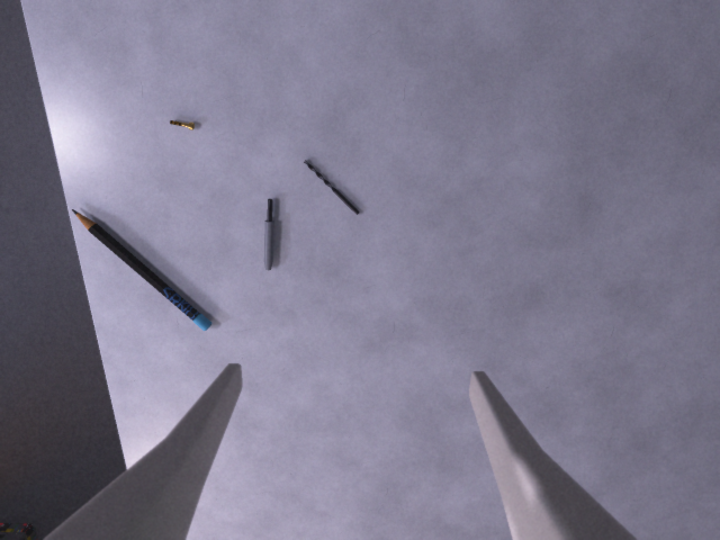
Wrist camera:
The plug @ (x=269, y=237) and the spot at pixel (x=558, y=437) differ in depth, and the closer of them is the plug @ (x=269, y=237).
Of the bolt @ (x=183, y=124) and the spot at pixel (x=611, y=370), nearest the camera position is the bolt @ (x=183, y=124).
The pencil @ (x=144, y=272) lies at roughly 36.3 cm from the camera.
